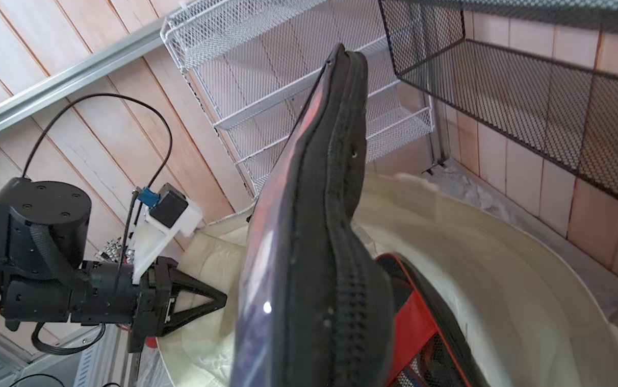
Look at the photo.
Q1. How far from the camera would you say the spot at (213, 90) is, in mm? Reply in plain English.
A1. In this image, the depth of the spot at (213, 90) is roughly 569 mm.

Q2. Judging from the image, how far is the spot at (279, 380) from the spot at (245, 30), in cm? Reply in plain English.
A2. The vector from the spot at (279, 380) to the spot at (245, 30) has a length of 49 cm.

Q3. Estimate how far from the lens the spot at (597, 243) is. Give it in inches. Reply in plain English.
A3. From the lens, the spot at (597, 243) is about 19 in away.

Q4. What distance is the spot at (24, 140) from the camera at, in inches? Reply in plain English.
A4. Along the camera's viewing axis, the spot at (24, 140) is 22 in out.

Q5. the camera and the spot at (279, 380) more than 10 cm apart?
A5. Nope.

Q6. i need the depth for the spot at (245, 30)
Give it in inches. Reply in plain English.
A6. The distance from the camera to the spot at (245, 30) is 19 in.

